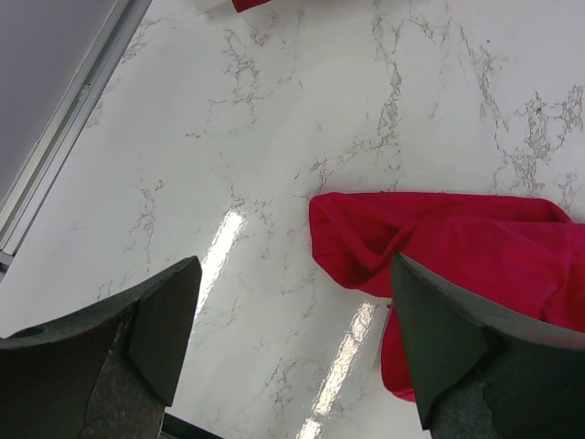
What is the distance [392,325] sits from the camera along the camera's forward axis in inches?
13.77

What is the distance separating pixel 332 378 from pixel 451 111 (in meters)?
0.294

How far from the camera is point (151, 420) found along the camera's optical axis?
0.100 metres

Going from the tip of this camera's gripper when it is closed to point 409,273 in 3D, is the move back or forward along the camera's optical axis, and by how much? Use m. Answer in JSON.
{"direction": "back", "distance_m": 0.024}

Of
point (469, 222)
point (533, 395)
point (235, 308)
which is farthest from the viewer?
point (235, 308)

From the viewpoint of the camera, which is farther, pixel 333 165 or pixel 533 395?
pixel 333 165

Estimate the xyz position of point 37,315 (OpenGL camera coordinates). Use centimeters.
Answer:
(-24.4, -8.8, -33.1)

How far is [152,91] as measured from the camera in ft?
1.134

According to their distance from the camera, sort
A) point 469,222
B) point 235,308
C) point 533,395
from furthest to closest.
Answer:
point 235,308
point 469,222
point 533,395

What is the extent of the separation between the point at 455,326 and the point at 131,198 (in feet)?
1.065

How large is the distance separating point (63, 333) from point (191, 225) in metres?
0.277

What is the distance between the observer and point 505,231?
31.2 cm

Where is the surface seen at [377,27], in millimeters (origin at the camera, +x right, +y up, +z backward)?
(82, 197, -363)

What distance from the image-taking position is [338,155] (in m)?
0.356

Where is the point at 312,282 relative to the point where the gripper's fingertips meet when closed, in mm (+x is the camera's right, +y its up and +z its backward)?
(16, -41, -201)

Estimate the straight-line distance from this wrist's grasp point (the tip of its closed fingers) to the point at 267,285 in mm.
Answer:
205

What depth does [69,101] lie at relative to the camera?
34.0cm

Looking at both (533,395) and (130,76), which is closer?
(533,395)

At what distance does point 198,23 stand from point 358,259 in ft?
0.909

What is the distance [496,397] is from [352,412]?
31.8cm

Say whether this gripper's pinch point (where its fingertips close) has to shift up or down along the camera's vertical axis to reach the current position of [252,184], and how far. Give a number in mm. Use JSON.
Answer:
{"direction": "up", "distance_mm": 54}

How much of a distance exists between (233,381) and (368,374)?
13.2 centimetres

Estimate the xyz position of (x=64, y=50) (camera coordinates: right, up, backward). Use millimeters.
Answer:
(-224, 164, -341)

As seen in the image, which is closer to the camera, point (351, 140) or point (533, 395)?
point (533, 395)

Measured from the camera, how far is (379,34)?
363 millimetres

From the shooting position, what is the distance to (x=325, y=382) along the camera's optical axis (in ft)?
1.142

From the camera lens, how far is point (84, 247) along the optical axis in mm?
336
